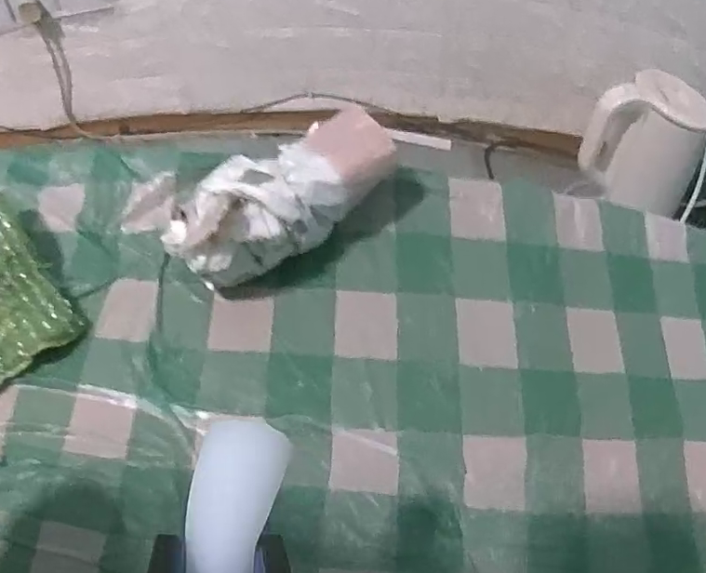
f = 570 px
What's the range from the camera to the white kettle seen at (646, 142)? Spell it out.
sixty-seven centimetres
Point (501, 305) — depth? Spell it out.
twenty-eight centimetres
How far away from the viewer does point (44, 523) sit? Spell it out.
twenty centimetres
